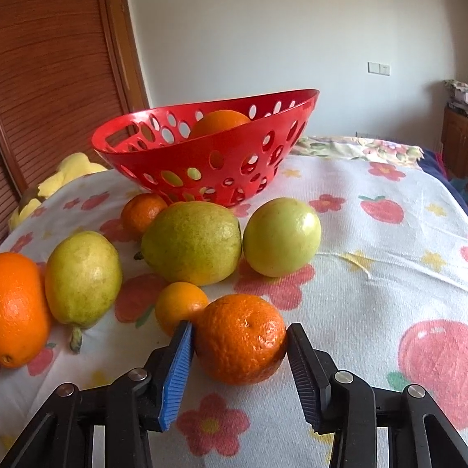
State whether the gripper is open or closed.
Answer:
Partly open, around a fruit
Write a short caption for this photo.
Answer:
A black gripper reaches for fruit on a patterned cloth in front of a red basket.
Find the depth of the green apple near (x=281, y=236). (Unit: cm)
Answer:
14.9
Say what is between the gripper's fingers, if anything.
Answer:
An orange, tangerine-like fruit is between the gripper's fingers.
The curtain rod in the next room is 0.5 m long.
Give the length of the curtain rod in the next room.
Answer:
0.5 m
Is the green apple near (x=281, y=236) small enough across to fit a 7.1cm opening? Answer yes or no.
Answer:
Yes.
